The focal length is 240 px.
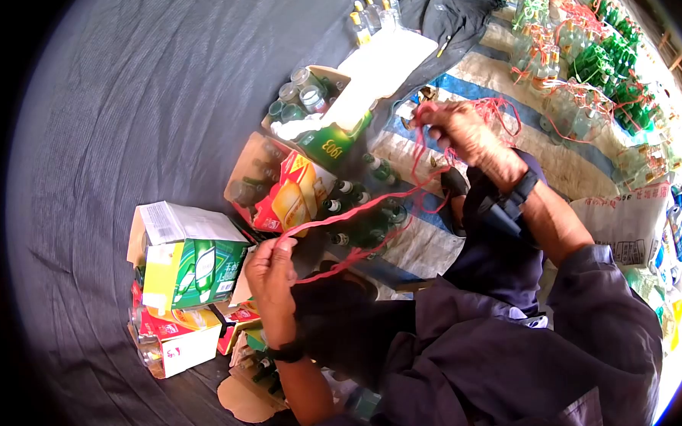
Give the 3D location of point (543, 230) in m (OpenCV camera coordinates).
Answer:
(0.287, 0.025, 0.242)

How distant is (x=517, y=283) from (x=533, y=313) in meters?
0.092

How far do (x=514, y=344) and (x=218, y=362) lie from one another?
38.35 inches

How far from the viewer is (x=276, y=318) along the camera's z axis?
28.5cm

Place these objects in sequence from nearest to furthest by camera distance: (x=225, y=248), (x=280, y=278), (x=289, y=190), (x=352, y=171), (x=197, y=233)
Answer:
1. (x=280, y=278)
2. (x=197, y=233)
3. (x=225, y=248)
4. (x=289, y=190)
5. (x=352, y=171)

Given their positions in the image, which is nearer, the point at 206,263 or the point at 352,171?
the point at 206,263

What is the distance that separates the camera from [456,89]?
0.816 meters

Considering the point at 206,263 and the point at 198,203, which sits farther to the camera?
the point at 198,203

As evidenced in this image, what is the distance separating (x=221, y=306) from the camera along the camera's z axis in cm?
76.0

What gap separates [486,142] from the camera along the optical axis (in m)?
0.258

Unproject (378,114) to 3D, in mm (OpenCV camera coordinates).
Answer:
(151, -412, 916)

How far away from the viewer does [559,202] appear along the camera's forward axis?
0.713ft

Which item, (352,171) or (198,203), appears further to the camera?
(352,171)

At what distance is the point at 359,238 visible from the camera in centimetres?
71.4

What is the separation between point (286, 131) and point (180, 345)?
2.572 feet

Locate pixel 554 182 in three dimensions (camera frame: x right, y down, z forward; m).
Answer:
(0.816, -0.121, 0.620)

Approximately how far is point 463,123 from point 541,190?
0.476ft

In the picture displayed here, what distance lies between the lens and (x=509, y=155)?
24.9 cm

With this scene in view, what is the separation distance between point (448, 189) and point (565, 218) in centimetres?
51.7

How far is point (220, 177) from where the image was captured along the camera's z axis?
0.812 metres

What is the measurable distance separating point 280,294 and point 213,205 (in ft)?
2.368

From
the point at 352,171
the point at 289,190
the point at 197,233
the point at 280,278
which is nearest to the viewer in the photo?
the point at 280,278

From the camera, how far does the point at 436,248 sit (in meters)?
0.772
